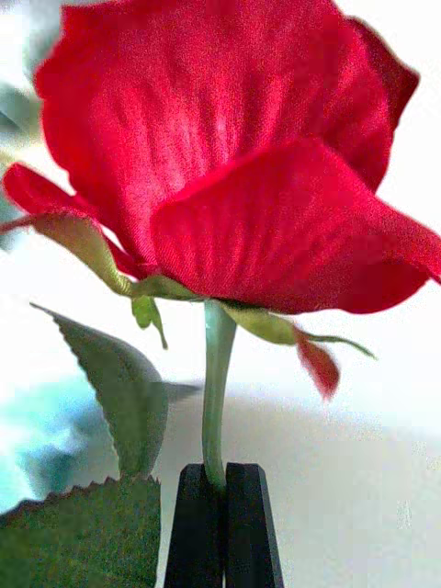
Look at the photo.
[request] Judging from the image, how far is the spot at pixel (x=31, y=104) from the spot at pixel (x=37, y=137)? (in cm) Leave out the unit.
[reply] 2.3
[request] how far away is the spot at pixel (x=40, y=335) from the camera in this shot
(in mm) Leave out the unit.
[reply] 184
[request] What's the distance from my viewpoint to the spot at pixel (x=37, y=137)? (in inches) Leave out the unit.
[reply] 8.0
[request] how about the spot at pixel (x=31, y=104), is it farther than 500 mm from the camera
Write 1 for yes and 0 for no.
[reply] 0
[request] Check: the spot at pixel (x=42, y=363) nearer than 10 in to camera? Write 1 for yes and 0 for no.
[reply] 1
